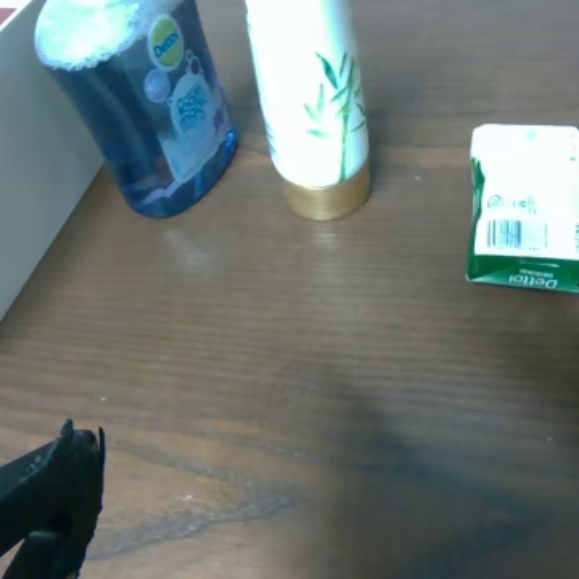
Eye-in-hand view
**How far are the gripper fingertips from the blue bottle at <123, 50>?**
approximately 204 millimeters

